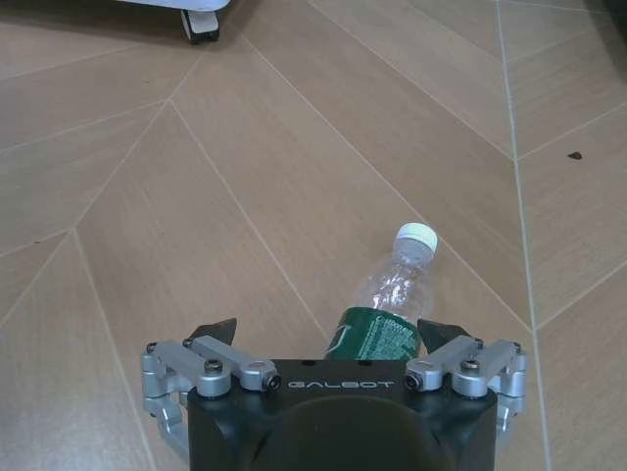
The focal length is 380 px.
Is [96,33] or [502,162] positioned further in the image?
[96,33]

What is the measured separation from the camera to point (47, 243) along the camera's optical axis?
32.8cm

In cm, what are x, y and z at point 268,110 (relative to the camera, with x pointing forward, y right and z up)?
(44.4, -4.6, 14.9)

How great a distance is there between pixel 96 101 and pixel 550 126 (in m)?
0.53

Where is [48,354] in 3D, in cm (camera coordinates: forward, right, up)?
(27.3, -18.7, -8.3)

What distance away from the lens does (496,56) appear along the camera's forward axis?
52.8 centimetres

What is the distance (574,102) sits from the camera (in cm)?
46.8

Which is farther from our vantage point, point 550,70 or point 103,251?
point 550,70

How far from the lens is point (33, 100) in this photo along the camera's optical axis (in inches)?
17.34

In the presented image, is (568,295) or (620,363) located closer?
(620,363)

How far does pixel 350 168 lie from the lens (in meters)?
0.39

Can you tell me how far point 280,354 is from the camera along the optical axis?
0.28 meters

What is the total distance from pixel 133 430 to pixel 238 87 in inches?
15.00

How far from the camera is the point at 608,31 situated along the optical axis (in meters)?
0.57

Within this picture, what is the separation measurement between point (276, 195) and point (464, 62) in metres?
0.35

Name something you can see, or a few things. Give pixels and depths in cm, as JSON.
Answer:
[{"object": "green label", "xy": [376, 336], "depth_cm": 22.6}]

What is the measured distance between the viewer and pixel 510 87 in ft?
1.59

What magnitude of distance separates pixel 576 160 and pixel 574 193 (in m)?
0.05
